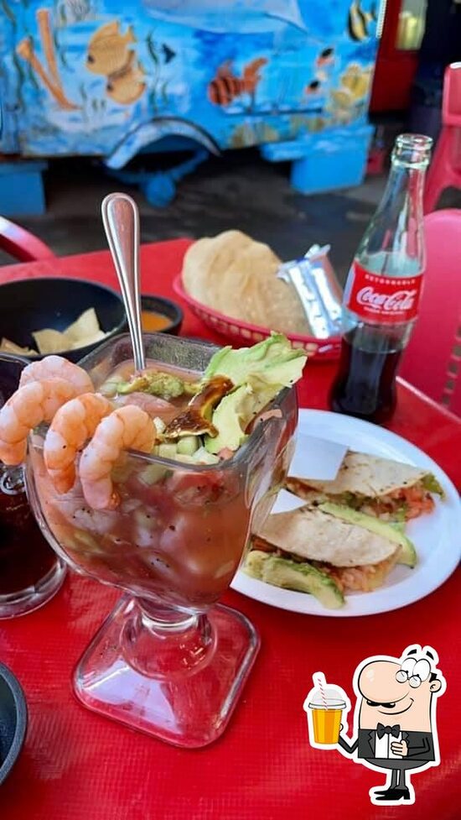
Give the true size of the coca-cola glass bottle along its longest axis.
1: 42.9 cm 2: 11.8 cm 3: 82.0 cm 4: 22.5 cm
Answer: 4
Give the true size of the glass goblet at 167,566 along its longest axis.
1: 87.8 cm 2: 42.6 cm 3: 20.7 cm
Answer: 3
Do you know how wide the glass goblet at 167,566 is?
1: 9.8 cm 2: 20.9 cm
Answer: 1
